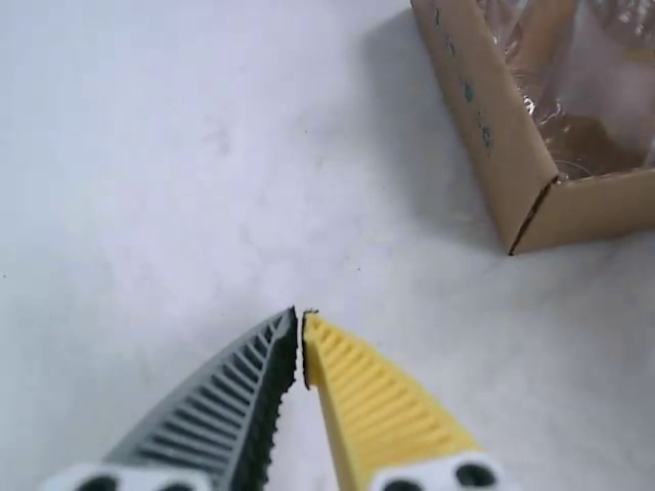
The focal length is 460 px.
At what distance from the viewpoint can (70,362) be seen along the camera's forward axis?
0.203 meters

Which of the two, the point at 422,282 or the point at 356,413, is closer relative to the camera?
the point at 356,413

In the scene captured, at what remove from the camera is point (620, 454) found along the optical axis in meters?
0.152

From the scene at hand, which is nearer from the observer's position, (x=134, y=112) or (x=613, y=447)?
(x=613, y=447)

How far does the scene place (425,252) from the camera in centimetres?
19.6

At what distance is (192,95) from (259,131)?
0.174 ft

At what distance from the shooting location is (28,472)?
18.3cm

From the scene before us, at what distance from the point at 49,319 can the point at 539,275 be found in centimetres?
21.5

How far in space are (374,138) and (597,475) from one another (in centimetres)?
16.5

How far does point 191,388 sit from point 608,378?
0.462 ft

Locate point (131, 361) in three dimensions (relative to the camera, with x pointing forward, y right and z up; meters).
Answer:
(0.196, -0.084, -0.048)

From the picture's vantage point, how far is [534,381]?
0.165 metres

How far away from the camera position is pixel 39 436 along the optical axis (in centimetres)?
19.0

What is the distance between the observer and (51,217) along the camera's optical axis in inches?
9.55

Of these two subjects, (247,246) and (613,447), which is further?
(247,246)

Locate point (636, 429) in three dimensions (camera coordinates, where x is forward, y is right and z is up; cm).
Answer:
(15.1, 10.0, -6.0)

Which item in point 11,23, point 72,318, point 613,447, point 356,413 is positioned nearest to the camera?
point 356,413

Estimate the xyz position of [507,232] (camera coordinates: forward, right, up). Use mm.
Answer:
(184, 71, 6)

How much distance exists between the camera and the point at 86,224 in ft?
0.776

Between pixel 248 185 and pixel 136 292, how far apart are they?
73 mm

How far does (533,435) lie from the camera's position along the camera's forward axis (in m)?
0.158

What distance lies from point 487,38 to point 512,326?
0.108 m

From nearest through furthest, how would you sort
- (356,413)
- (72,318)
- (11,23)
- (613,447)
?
(356,413), (613,447), (72,318), (11,23)
